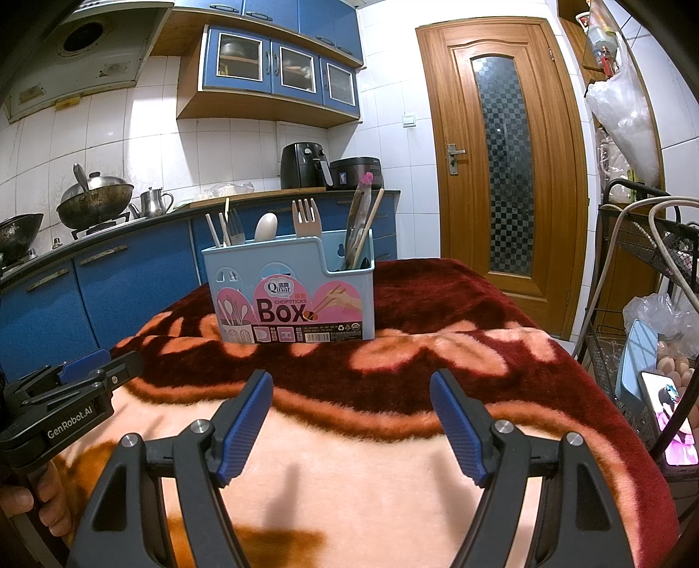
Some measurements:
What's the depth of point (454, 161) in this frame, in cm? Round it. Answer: around 125 centimetres
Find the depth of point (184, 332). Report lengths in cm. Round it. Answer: around 35 centimetres
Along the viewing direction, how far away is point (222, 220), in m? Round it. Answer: around 0.31 metres
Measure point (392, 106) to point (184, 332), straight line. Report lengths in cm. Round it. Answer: around 167 centimetres
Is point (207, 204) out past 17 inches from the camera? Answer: yes
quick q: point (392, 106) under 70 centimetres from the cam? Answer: no
